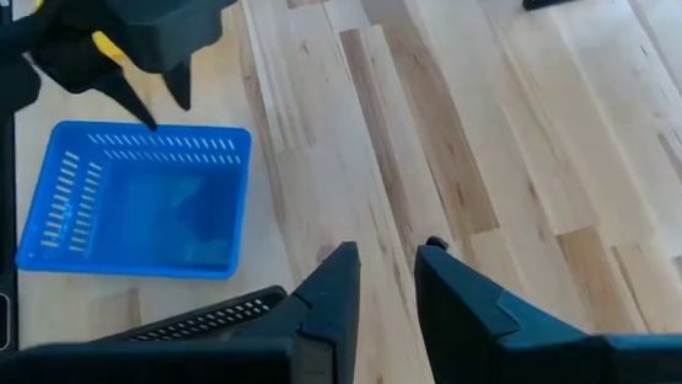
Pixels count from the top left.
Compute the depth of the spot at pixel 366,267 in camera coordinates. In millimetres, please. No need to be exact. 332
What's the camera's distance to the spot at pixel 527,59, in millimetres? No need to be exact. 393
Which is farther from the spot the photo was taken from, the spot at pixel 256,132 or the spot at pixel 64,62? spot at pixel 256,132
